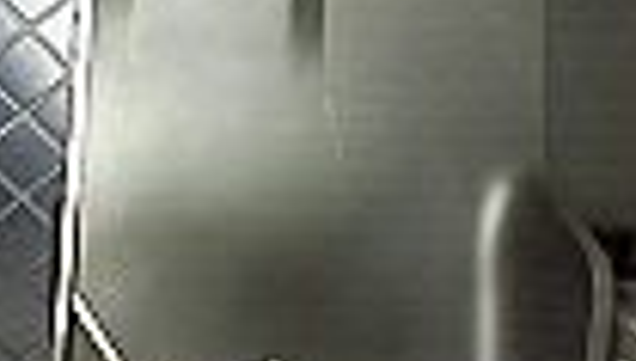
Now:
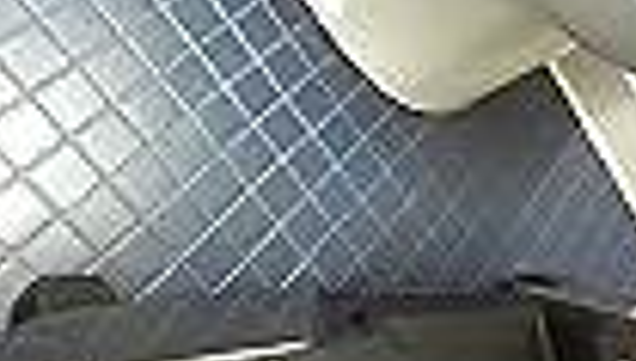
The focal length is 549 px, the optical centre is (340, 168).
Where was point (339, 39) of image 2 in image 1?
out of view
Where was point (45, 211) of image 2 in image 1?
out of view
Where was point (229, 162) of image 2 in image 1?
out of view
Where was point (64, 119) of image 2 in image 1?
out of view
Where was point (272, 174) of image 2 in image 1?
out of view
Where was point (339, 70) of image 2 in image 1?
out of view
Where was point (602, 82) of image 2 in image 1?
out of view
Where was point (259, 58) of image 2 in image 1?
out of view
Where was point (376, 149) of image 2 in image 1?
out of view
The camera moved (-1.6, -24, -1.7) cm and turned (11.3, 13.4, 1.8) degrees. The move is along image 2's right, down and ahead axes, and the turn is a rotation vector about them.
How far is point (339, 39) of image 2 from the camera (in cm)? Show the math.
Same point in image 1: out of view, so can't triangulate
Estimated depth: about 67.1 cm
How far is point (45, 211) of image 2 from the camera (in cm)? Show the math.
Same point in image 1: out of view, so can't triangulate
Estimated depth: about 50.9 cm
